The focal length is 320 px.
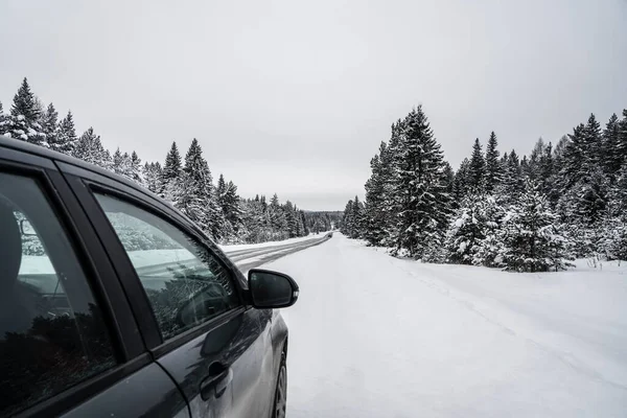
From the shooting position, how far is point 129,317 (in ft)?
3.31

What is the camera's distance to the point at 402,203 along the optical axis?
75.2ft

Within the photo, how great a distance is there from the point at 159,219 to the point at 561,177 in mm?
59602

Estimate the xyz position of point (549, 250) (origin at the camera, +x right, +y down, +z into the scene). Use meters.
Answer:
(8.50, 1.49, 11.45)

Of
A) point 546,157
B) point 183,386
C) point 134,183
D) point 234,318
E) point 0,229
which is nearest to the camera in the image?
point 0,229

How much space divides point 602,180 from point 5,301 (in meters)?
46.4

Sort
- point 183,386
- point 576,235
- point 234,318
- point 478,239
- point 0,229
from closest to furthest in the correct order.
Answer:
point 0,229 → point 183,386 → point 234,318 → point 478,239 → point 576,235

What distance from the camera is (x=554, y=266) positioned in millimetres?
11414

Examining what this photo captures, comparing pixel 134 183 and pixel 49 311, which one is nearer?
pixel 49 311

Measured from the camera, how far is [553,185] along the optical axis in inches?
1930

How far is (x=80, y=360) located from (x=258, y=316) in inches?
52.2

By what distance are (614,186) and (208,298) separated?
42102 mm

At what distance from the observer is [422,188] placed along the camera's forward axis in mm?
22172

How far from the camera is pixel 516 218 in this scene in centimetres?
1189

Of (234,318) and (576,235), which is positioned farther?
(576,235)

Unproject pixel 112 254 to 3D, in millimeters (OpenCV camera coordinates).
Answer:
(-660, 149, 1041)

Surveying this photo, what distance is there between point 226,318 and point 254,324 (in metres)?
0.30

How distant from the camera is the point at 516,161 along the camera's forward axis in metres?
62.5

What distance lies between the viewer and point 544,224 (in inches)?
451

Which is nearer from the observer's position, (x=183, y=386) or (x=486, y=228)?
(x=183, y=386)

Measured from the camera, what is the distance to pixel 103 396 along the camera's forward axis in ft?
2.62

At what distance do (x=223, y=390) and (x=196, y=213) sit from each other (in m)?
35.1

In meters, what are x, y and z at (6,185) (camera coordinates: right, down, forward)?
(-0.79, -0.06, 0.82)
